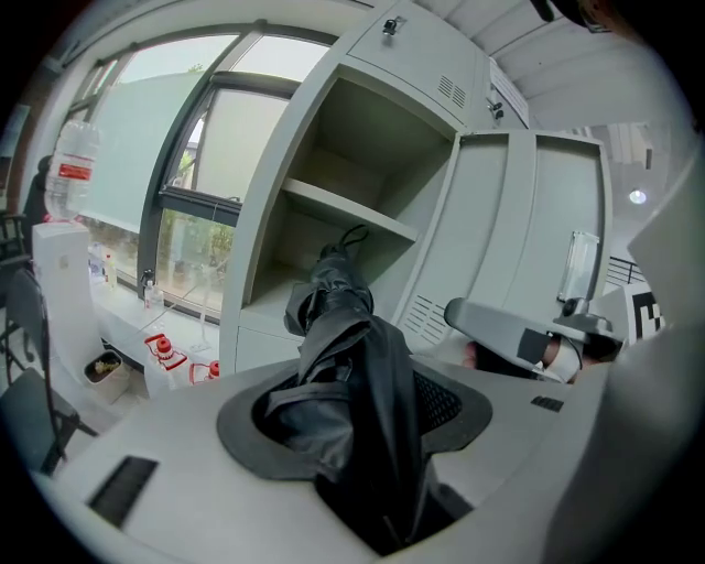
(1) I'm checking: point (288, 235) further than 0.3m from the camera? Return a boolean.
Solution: true
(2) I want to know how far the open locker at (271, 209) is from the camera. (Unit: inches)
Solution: 8.2in
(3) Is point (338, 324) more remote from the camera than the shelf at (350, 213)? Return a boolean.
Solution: false
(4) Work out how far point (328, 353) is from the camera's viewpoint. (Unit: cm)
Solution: 8.7cm
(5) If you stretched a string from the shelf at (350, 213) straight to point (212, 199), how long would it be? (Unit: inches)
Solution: 37.2in
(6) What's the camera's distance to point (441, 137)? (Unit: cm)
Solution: 24.7cm
